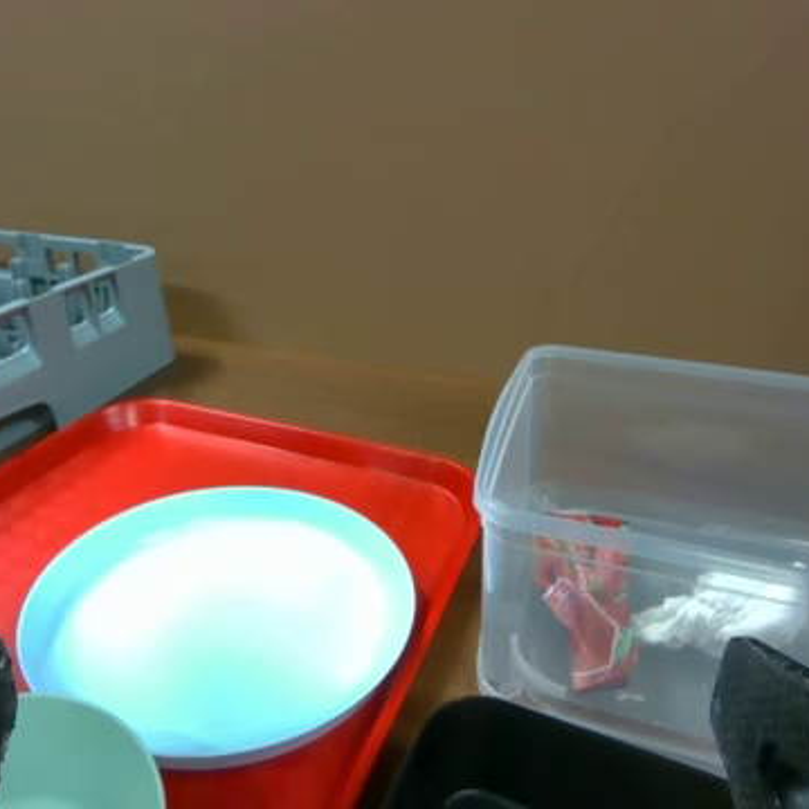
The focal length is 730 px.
The along-axis distance from the fingertips to the red wrapper works out to 152 mm.
The lateral offset of the plate near (219, 616) from the gripper fingertips is 73 mm to the left.
Relative to the end effector, the red wrapper falls on the right.
Along where the gripper points, the separation between its tips and the plate near (219, 616) is 212 mm.
